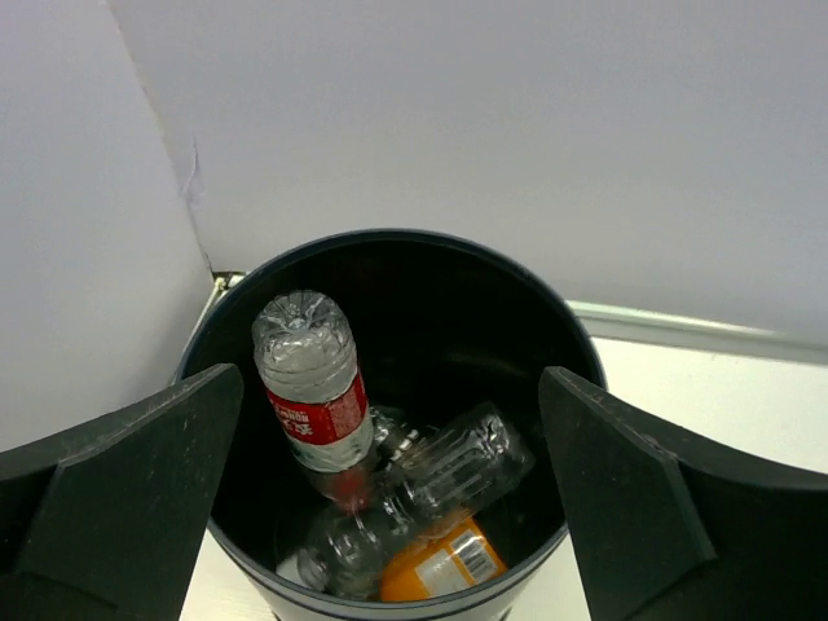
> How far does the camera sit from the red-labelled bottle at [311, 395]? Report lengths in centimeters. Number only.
29.9
